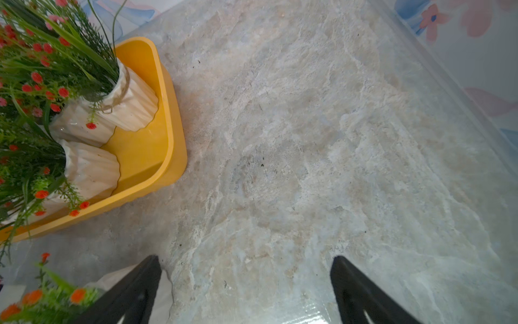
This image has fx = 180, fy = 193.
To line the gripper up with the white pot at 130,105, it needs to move 204 millimetres left.
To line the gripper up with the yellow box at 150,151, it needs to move 190 millimetres left.
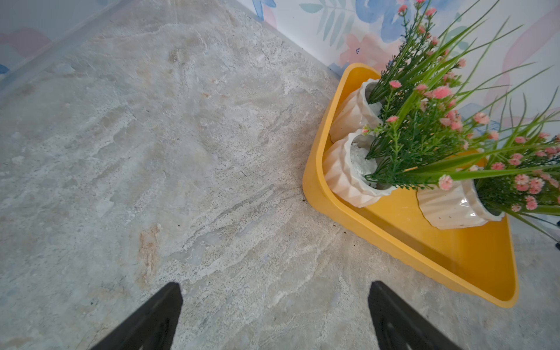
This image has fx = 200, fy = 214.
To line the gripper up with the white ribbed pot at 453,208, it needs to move 282 millimetres right.
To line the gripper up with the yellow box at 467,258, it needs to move 337 millimetres right.
